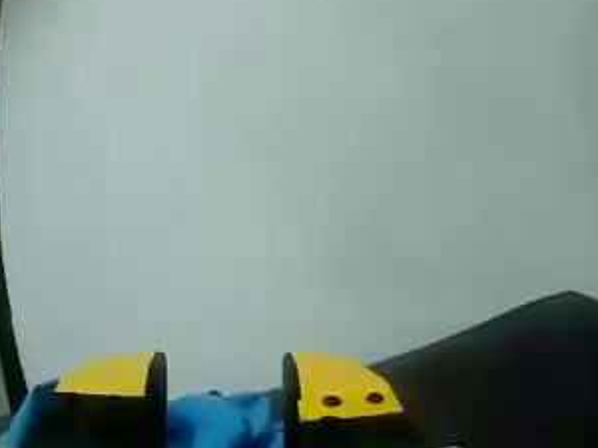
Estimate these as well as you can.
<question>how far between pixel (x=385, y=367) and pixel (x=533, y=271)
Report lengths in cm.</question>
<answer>Approximately 23.8 centimetres.</answer>
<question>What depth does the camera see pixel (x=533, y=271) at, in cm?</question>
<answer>Approximately 52.0 centimetres.</answer>
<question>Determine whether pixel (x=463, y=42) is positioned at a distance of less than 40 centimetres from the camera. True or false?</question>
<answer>False.</answer>
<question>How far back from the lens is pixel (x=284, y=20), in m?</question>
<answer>Approximately 0.681 metres.</answer>
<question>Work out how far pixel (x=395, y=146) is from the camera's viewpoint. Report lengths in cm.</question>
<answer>Approximately 60.3 centimetres.</answer>
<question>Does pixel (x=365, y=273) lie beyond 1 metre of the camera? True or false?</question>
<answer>False.</answer>
